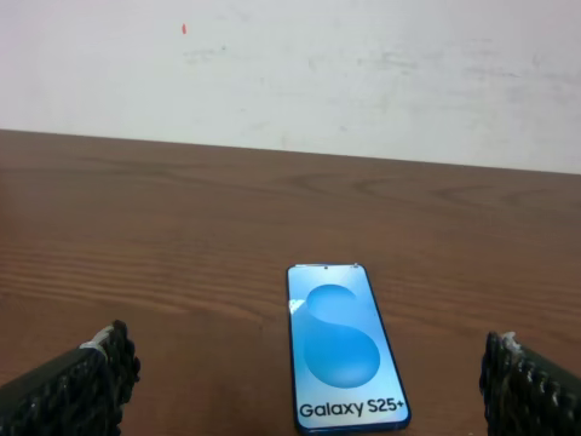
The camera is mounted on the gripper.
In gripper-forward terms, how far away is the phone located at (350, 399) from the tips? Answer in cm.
10.8cm.
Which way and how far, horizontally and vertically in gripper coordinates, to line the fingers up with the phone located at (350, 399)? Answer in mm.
26mm right and 147mm down.
